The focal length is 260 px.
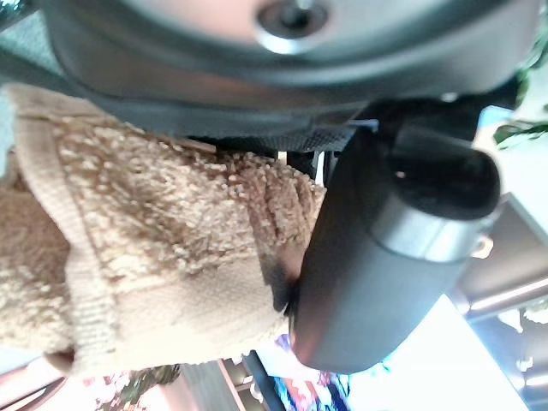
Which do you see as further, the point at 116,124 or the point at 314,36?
the point at 116,124

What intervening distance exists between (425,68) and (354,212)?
33 millimetres

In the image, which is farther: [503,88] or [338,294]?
[338,294]

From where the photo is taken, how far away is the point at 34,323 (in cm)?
7.9

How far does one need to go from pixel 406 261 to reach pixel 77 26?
81mm

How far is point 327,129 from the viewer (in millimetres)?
71

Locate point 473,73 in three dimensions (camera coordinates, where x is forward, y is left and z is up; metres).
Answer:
(0.050, -0.036, 0.028)

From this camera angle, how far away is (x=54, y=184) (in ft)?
0.269

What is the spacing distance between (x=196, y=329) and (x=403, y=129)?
77mm

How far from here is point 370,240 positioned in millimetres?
63

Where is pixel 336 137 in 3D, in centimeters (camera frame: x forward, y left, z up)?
(7.5, -1.4, 2.3)

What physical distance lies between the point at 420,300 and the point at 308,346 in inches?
1.64

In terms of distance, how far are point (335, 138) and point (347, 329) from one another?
6.1 centimetres

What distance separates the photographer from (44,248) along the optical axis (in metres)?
0.086

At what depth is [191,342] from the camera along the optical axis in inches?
3.14

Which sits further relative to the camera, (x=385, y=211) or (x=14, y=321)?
(x=14, y=321)

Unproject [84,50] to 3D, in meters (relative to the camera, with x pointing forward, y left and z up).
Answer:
(0.050, 0.040, 0.032)

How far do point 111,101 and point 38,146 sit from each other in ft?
0.126

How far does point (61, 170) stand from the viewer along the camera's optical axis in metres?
0.083

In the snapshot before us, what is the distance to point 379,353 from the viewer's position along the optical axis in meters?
0.089

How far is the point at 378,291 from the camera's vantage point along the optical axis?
7.2 cm
